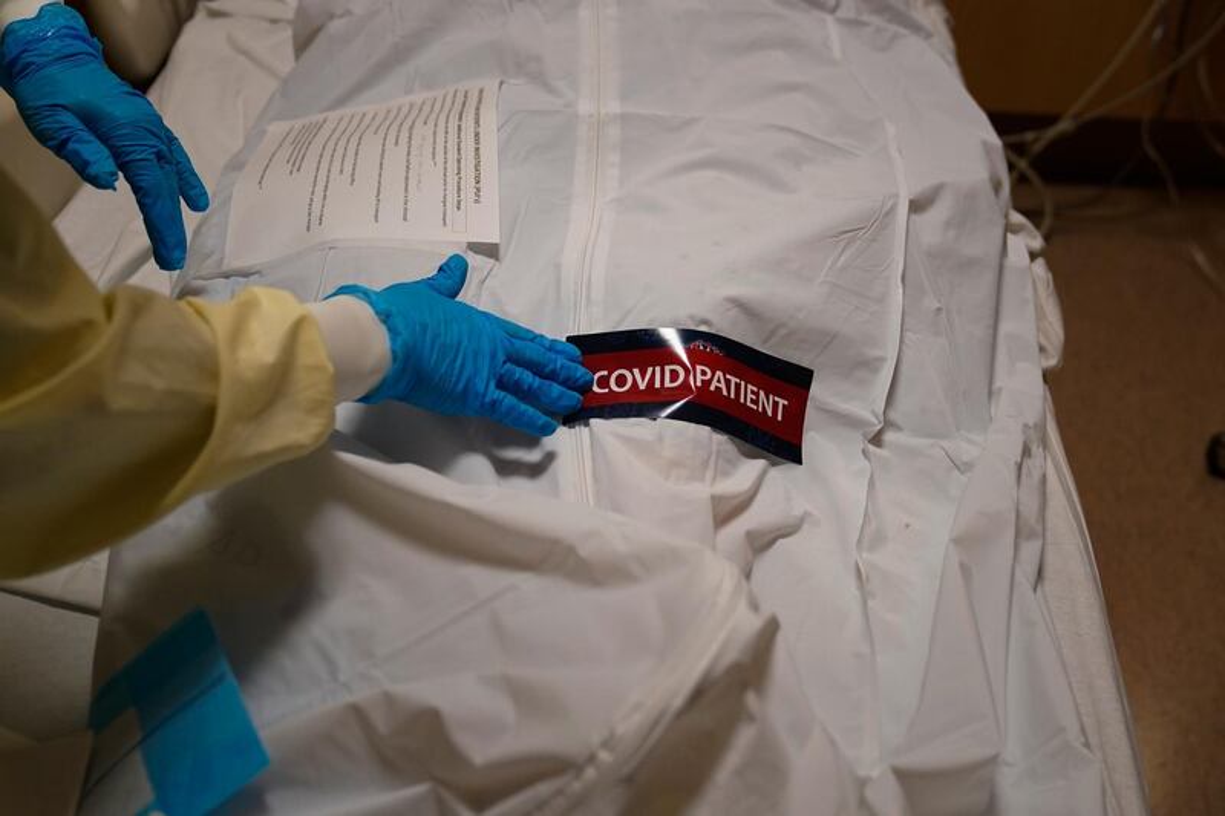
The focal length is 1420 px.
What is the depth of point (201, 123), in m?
1.687
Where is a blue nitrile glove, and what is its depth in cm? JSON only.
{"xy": [472, 357], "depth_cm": 115.0}
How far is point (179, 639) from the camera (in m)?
1.078
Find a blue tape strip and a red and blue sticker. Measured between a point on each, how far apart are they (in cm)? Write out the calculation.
Blue tape strip: at (186, 718), depth: about 104.5 cm
Red and blue sticker: at (697, 386), depth: about 117.6 cm
Gap in the image plane: about 45.7 cm
Depth gap = 117.6 - 104.5 = 13.1 cm
Total distance = sqrt(gap in the image plane^2 + depth gap^2) = sqrt(45.7^2 + 13.1^2) = 47.5 cm
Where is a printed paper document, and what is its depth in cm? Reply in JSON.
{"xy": [372, 176], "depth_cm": 134.8}
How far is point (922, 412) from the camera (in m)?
1.299
